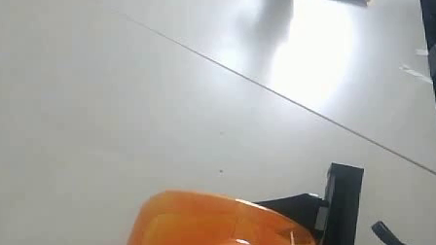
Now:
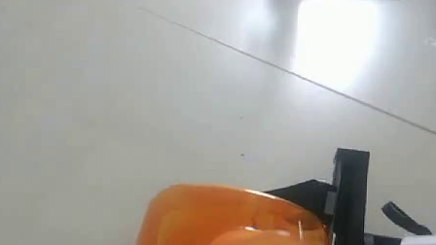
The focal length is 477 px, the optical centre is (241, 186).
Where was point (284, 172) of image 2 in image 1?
[261, 189]
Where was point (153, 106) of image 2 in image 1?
[129, 114]
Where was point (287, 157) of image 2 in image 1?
[265, 175]
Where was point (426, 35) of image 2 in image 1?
[402, 62]
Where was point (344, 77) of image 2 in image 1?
[322, 97]
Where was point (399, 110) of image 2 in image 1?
[375, 133]
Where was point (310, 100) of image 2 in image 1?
[289, 118]
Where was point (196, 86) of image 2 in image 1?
[174, 96]
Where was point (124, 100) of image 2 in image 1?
[98, 107]
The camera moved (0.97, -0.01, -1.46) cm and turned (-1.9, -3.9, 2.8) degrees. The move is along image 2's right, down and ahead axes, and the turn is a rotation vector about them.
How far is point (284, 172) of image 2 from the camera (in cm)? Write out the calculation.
In image 1: (261, 189)
Lens distortion: small
Corrected for the turn = (261, 189) rotated by (1.9, 3.9, -2.8) degrees = (293, 171)
Disparity in x = 293 - 284 = 9 px, too small to triangulate
Depth ~ 55.2 cm
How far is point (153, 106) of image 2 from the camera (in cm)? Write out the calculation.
In image 1: (129, 114)
Lens distortion: small
Corrected for the turn = (129, 114) rotated by (1.9, 3.9, -2.8) degrees = (159, 104)
Disparity in x = 159 - 153 = 6 px, too small to triangulate
Depth ~ 56.9 cm
